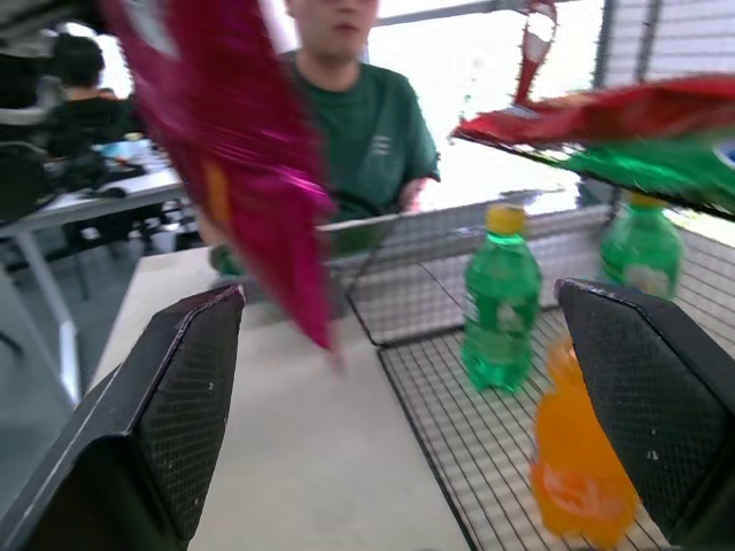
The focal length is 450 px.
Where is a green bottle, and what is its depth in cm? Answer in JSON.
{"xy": [503, 274], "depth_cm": 33.5}
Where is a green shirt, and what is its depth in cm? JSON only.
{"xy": [379, 144], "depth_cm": 87.0}
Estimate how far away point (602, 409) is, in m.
0.085
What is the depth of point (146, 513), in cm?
6.1
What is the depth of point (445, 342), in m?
0.446
